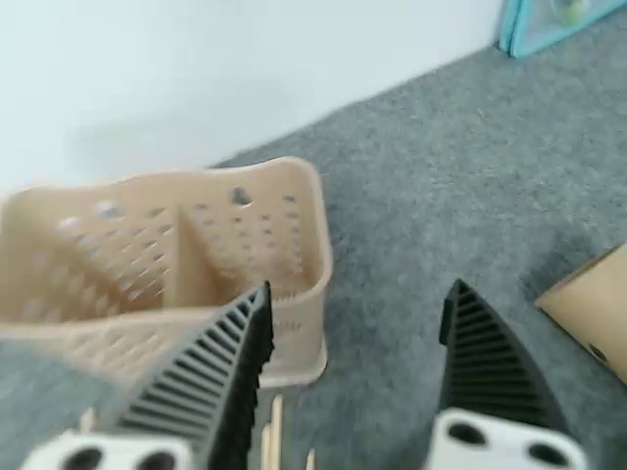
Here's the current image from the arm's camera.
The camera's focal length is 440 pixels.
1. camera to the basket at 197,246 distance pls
289 millimetres
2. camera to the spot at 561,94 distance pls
451 millimetres
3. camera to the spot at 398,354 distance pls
328 millimetres
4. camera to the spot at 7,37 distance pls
263 millimetres
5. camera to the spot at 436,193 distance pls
396 millimetres
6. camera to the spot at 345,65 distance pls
411 millimetres
